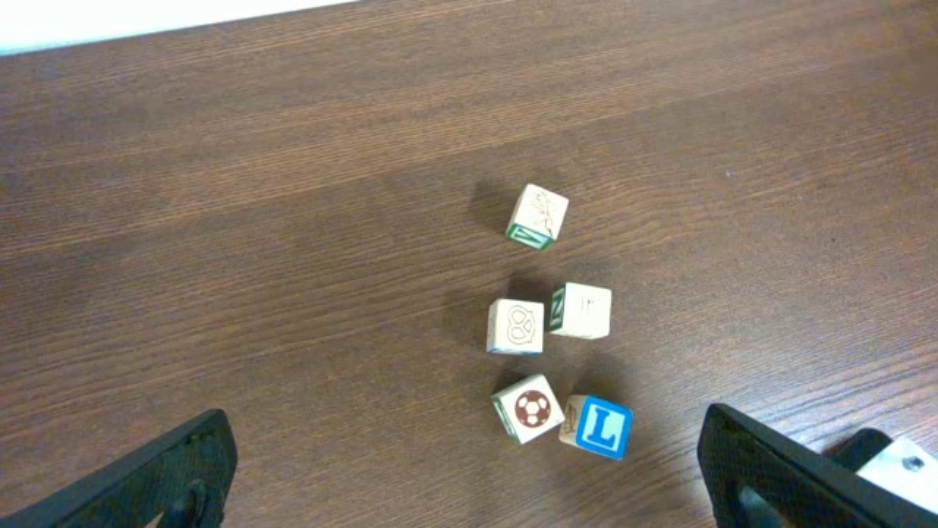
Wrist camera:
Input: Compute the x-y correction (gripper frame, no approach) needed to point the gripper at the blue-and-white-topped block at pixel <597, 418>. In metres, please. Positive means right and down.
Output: (+0.076, +0.134)
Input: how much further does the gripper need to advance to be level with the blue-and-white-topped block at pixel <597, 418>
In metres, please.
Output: 0.143
